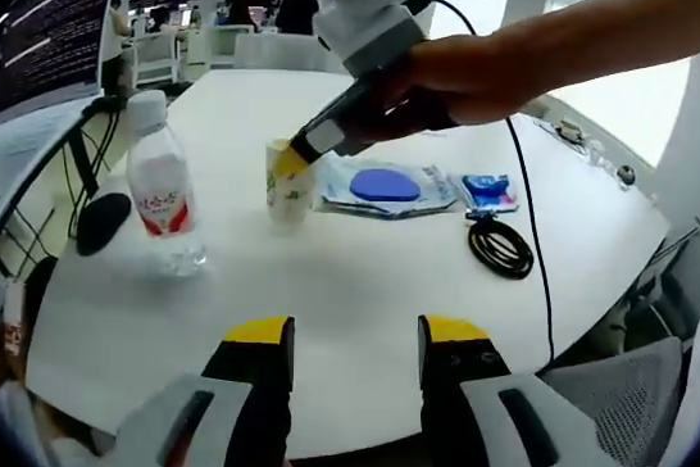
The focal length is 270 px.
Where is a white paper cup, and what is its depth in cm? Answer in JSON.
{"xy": [290, 195], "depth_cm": 27.5}
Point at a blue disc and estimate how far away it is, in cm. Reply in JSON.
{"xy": [372, 185], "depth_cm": 39.6}
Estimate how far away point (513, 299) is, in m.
0.28
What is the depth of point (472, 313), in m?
0.26
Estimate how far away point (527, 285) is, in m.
0.30
